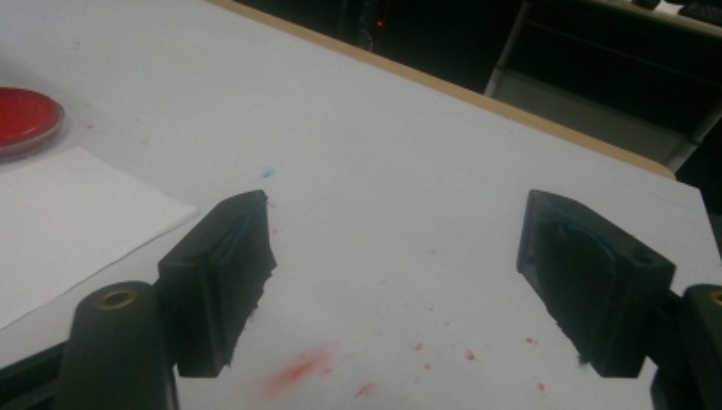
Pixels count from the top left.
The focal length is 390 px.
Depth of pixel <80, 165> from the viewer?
approximately 0.251 m

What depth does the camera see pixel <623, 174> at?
approximately 0.388 m

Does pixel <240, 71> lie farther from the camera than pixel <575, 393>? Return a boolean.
true

